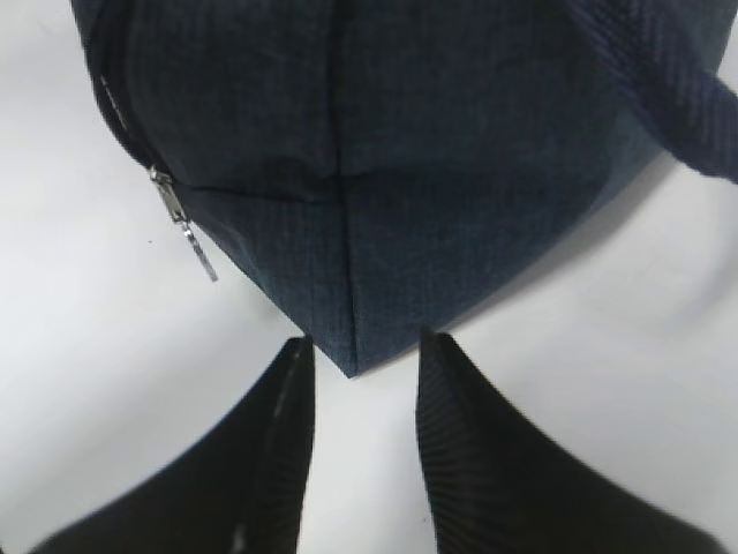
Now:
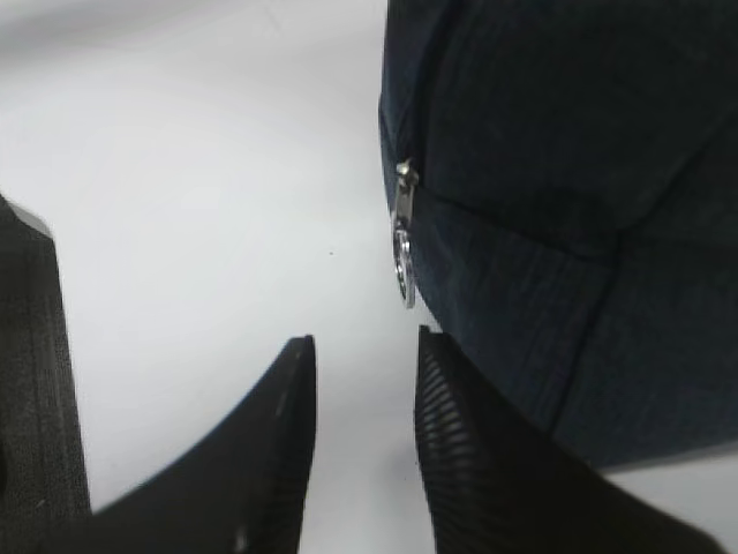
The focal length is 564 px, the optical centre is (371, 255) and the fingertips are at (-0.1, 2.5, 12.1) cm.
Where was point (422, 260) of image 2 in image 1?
[216, 236]
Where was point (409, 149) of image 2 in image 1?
[149, 157]
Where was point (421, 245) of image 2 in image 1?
[207, 225]
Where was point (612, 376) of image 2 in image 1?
[378, 283]
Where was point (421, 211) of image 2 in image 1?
[189, 201]
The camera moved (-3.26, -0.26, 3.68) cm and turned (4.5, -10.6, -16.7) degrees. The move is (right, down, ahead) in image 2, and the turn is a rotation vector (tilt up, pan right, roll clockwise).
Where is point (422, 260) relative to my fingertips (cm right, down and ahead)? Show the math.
Same point in image 1: (216, 236)
Lens distortion: small
Without the rotation = (216, 236) rotated by (-4.5, 10.6, 16.7) degrees = (328, 252)
Disparity in x = 328 - 422 = -94 px
Pixels from centre = 328 - 371 = -43 px
Depth = (focal length × move right - pixels from centre × move ahead) / disparity = (564 × (-3.26) - (-43) × 3.68) / (-94) = (-1838.64 - (-158.24)) / (-94) = -1680.4 / (-94) = 17.9 cm
Right of the camera = (x - centre x) × depth / focal length = (422 - 371) × 17.9 / 564 = 1.6 cm
Down from the camera = (y - centre y) × depth / focal length = (260 - 255) × 17.9 / 564 = 0.2 cm
From the fingertips = (right, down, depth) - fingertips = (1.6, 0.2, 17.9) - (-0.1, 2.5, 12.1) = (1.7, -2.3, 5.8) cm
Between the fingers? no
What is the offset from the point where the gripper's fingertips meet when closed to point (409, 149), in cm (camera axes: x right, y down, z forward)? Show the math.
Same point in image 1: (149, 157)
Lens distortion: small
Without the rotation = (149, 157) rotated by (-4.5, 10.6, 16.7) degrees = (292, 164)
Disparity in x = 292 - 409 = -117 px
Pixels from centre = 292 - 371 = -79 px
Depth = (focal length × move right - pixels from centre × move ahead) / disparity = (564 × (-3.26) - (-79) × 3.68) / (-117) = (-1838.64 - (-290.72)) / (-117) = -1547.92 / (-117) = 13.2 cm
Right of the camera = (x - centre x) × depth / focal length = (409 - 371) × 13.2 / 564 = 0.9 cm
Down from the camera = (y - centre y) × depth / focal length = (149 - 255) × 13.2 / 564 = -2.5 cm
From the fingertips = (right, down, depth) - fingertips = (0.9, -2.5, 13.2) - (-0.1, 2.5, 12.1) = (1.0, -5.0, 1.1) cm
Between the fingers? no
